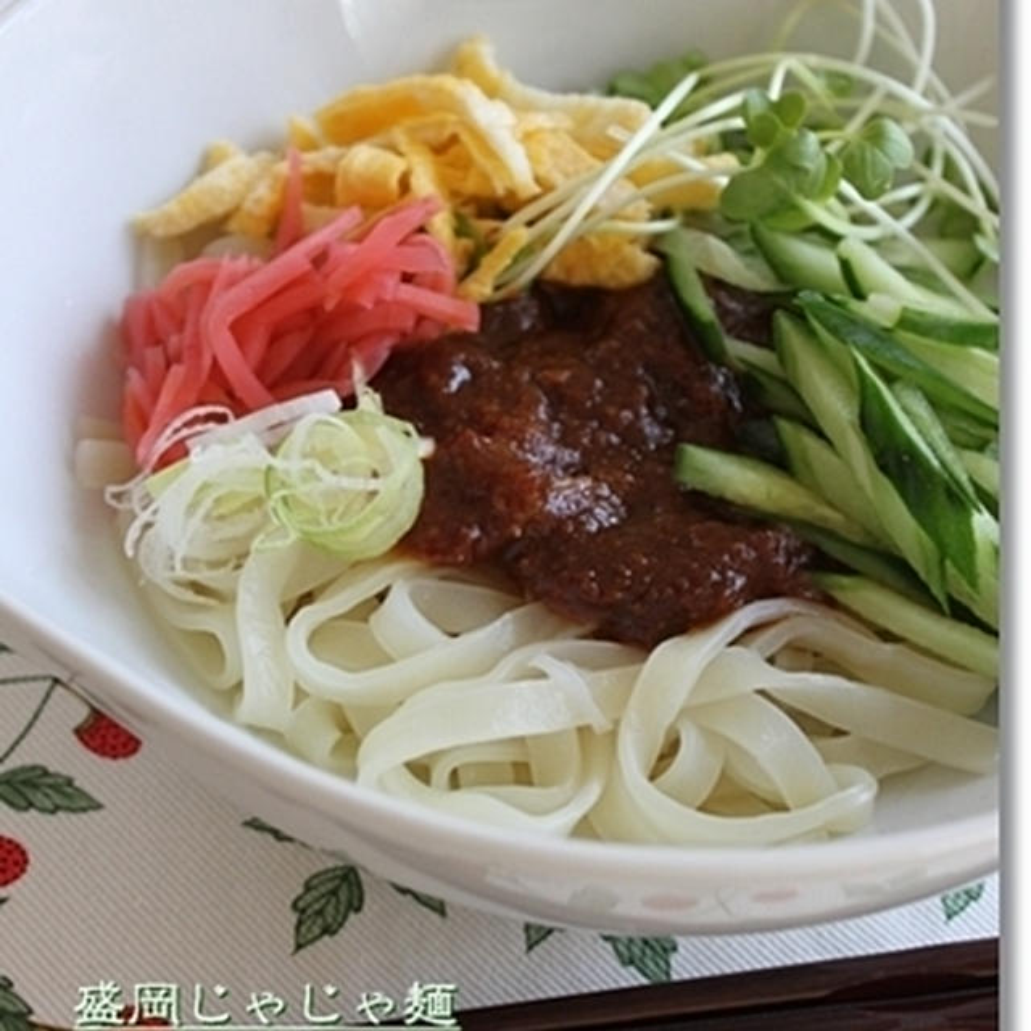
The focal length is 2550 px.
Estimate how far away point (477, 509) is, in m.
0.417
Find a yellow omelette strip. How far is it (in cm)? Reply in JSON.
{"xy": [434, 100], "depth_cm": 47.1}
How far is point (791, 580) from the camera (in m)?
0.413
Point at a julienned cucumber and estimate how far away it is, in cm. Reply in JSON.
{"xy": [848, 438], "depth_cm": 41.9}
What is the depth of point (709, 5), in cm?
51.2
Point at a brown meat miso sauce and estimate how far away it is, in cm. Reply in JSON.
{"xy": [588, 459], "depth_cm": 43.0}
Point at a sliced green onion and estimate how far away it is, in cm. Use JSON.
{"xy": [347, 480], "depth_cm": 40.9}
